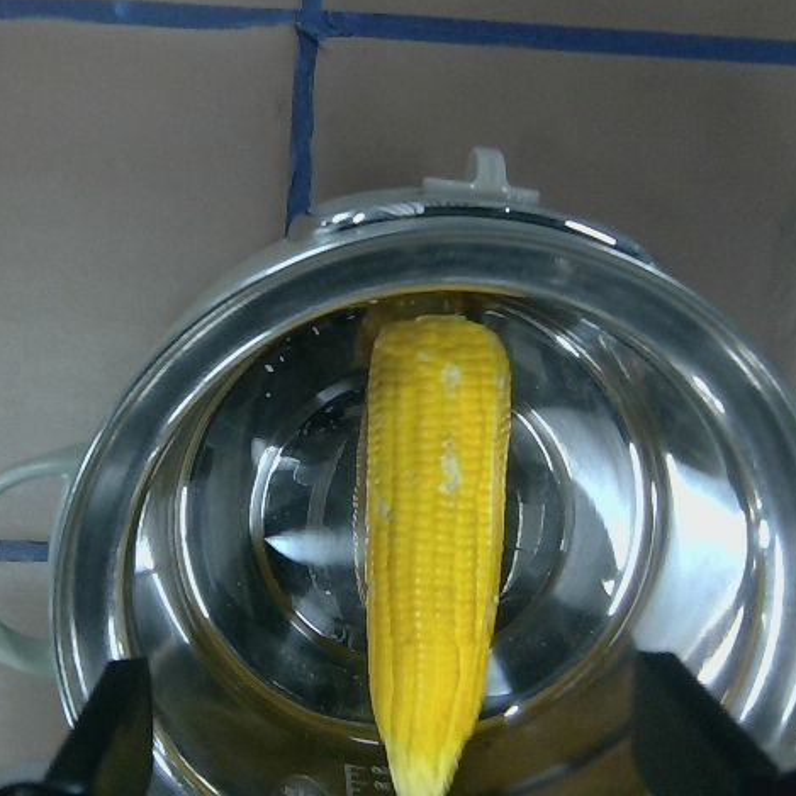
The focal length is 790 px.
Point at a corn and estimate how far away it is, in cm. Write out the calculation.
Location: (438, 423)
Endpoints: (368, 552), (500, 559)
Size in pixels = √((500 - 368)² + (559 - 552)²) = 132 px
Actual size ≈ 4.5 cm
Distance = focal length × actual size / size in pixels = 790 × 4.5 / 132 = 26.9 cm
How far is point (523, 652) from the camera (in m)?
0.323
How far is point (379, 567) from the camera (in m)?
0.272
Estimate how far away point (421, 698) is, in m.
0.268
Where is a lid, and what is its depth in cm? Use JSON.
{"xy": [676, 528], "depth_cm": 28.6}
